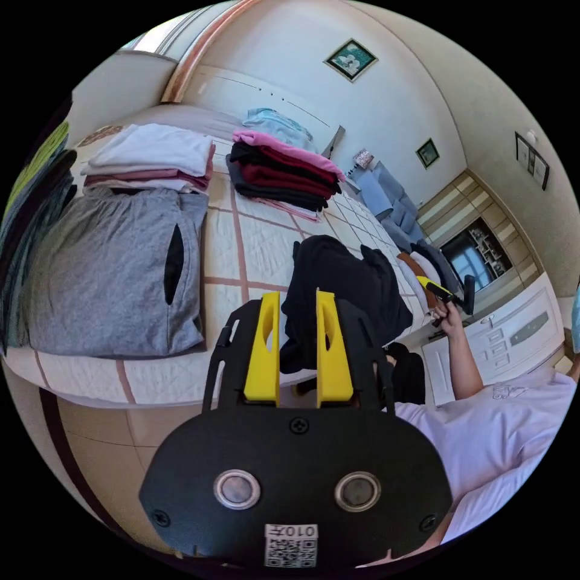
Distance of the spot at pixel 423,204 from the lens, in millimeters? It's about 2987 mm away.
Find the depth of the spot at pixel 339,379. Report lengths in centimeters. Approximately 6.7 cm.
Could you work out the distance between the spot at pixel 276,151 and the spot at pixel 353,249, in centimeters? I get 45.0 cm.
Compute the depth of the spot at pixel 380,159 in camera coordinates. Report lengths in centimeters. Approximately 203.4 cm.
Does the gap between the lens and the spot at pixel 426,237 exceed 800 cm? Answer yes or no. no
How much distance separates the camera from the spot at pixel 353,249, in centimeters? It's 63.5 cm away.
